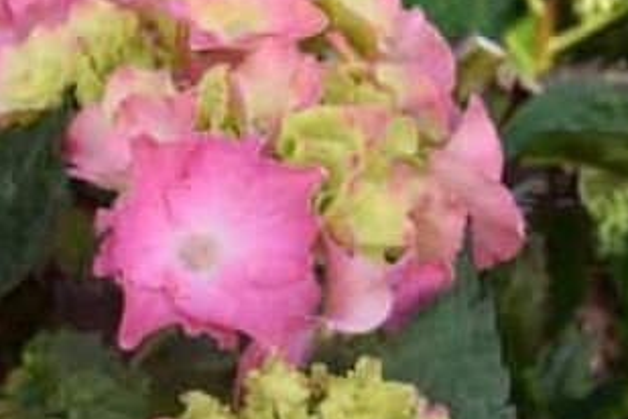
whats closer to the camera pixel 519,121 or pixel 177,243
Answer:
pixel 177,243
In three-dimensional space, how far apart are pixel 177,243 and the individual pink floret @ 214,245? No need to be exact. Say it as you would aloud.
Answer:
seven millimetres
Could you estimate how far the individual pink floret @ 214,245 is from the camera? No need to be exact. Say it as you would aloud.
Answer:
seven hundred fifty-three millimetres
Estimate how far pixel 25,80 lies from pixel 5,232 in the physical scene. No need to be exact. Say it as you would aloud.
Answer:
thirty-four millimetres
